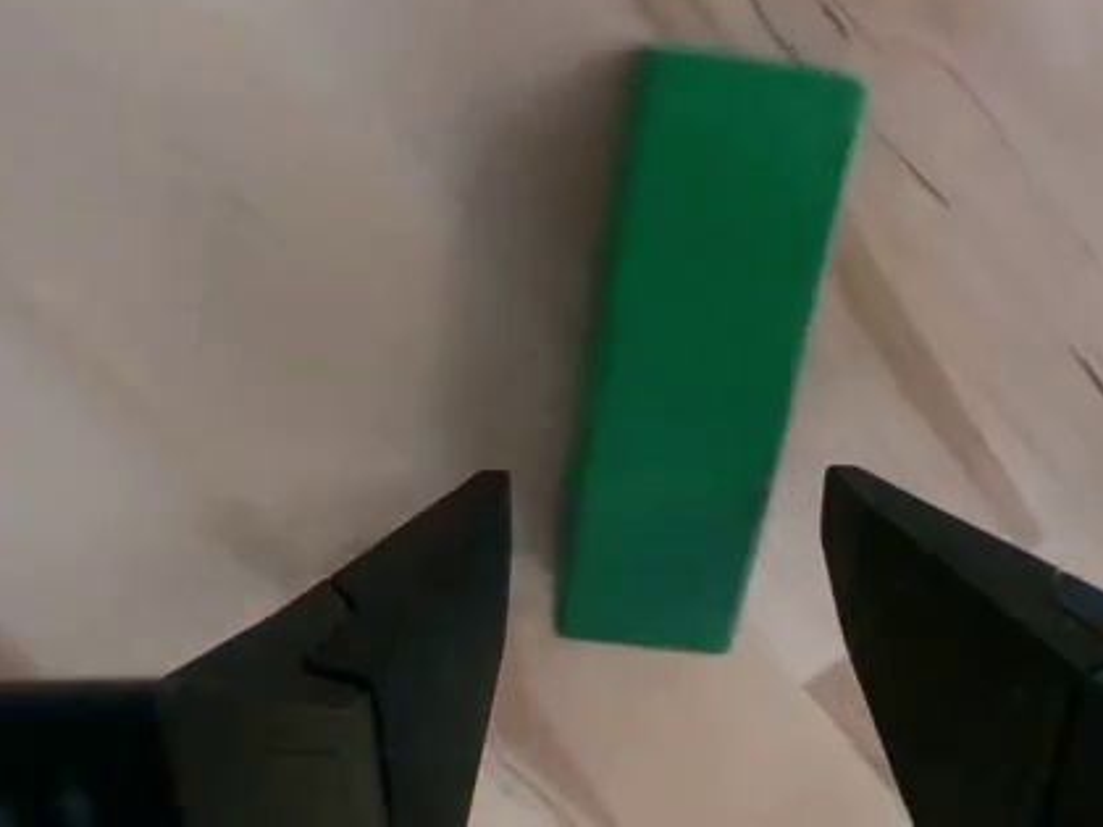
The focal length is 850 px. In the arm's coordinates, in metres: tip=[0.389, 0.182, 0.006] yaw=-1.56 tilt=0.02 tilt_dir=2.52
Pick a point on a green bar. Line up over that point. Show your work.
Green bar: at (710, 332)
Spot straight below the gripper: (679, 487)
Gap right in the image ~ 0.003 m
Gap up in the image ~ 0.021 m
Image right, in the arm's axes = (cos(yaw), sin(yaw)) = (cos(-1.56), sin(-1.56)) = (0.011, -1.000)
Image up, in the arm's axes = (-sin(yaw), cos(yaw)) = (1.000, 0.011)
Move = gap right * image right + gap up * image up = 0.003 * (0.011, -1.000) + 0.021 * (1.000, 0.011) = (0.021, -0.003) m
New position = tip + move = (0.389, 0.182) + (0.021, -0.003) = (0.410, 0.179) m
Length of the move = sqrt(0.021**2 + (-0.003)**2) = 0.021 m
Lined up already (within 0.02 m)? 0.021 >= 0.02, so no
